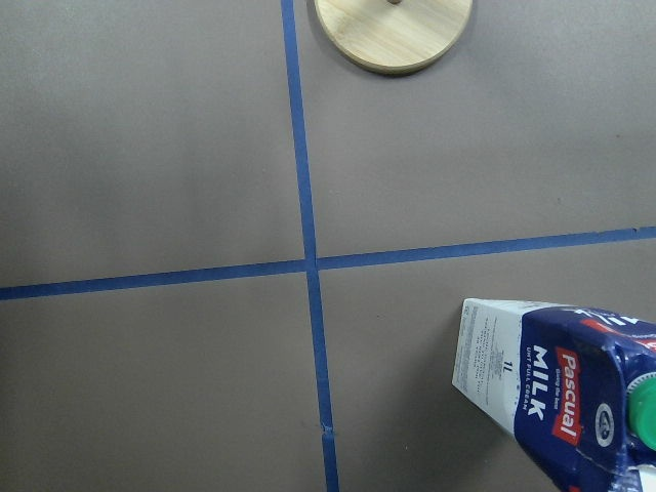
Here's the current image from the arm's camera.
Query: i need the depth for the spot at pixel (273, 338)
Round it. Reply in plain English.
Result: The camera is 38 cm from the spot at pixel (273, 338).
Query: depth from camera for the spot at pixel (411, 432)
Round it. Reply in plain English.
Result: Its depth is about 38 cm.
Query: Quick one: depth of the spot at pixel (490, 452)? Round it. Reply in plain English.
Result: It's 38 cm away.
Query: From the camera, how far is the spot at pixel (132, 279)? Round it. Reply in plain English.
Result: The spot at pixel (132, 279) sits about 38 cm away.
